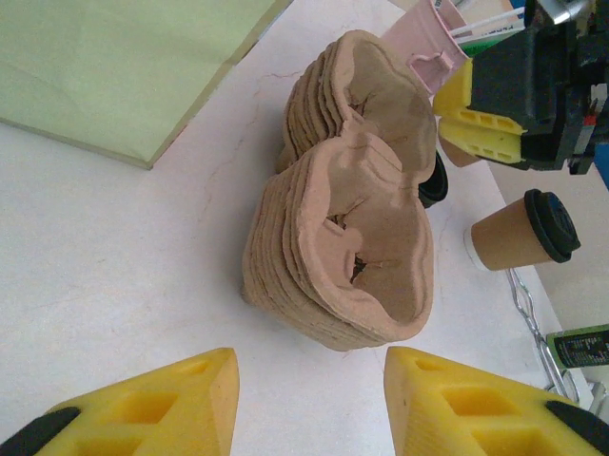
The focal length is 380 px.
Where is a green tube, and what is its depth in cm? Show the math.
Location: (582, 347)
Opposite edges: (577, 330), (583, 366)
Apparent size = sqrt((583 - 577)^2 + (366 - 330)^2) = 36 px
Actual size ≈ 4.7 cm
Distance from the camera = focal length * actual size / apparent size = 380 * 4.7 / 36 = 49.6 cm
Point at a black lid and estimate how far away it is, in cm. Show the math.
Location: (550, 220)
Opposite edges: (534, 189), (569, 258)
Apparent size = sqrt((569 - 534)^2 + (258 - 189)^2) = 77 px
Actual size ≈ 8.5 cm
Distance from the camera = focal length * actual size / apparent size = 380 * 8.5 / 77 = 41.9 cm
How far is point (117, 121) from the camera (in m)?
0.184
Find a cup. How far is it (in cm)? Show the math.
Location: (531, 232)
Opposite edges: (502, 209), (537, 263)
Apparent size = sqrt((537 - 502)^2 + (263 - 209)^2) = 64 px
Actual size ≈ 7.2 cm
Distance from the camera = focal length * actual size / apparent size = 380 * 7.2 / 64 = 42.8 cm
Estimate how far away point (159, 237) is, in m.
0.219
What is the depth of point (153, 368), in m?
0.191
